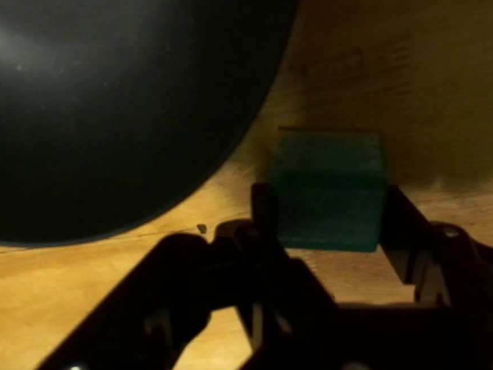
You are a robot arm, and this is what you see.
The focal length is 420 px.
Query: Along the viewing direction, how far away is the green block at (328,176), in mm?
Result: It's 141 mm away.
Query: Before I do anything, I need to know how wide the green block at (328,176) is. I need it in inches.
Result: Somewhere near 1.5 in.
